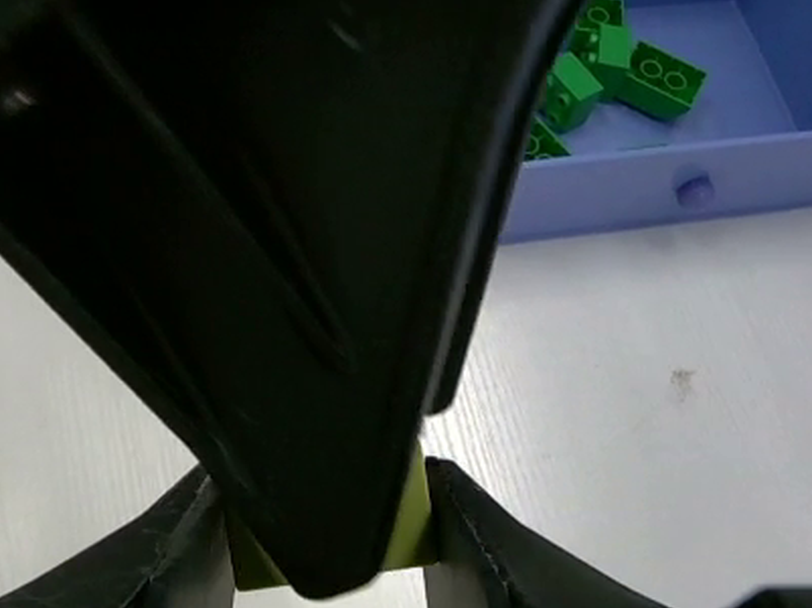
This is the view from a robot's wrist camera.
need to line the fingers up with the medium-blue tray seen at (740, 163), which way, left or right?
right
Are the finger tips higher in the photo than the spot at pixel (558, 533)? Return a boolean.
True
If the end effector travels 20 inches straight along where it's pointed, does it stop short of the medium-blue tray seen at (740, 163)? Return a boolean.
False
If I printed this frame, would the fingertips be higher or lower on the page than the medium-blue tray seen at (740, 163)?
Lower
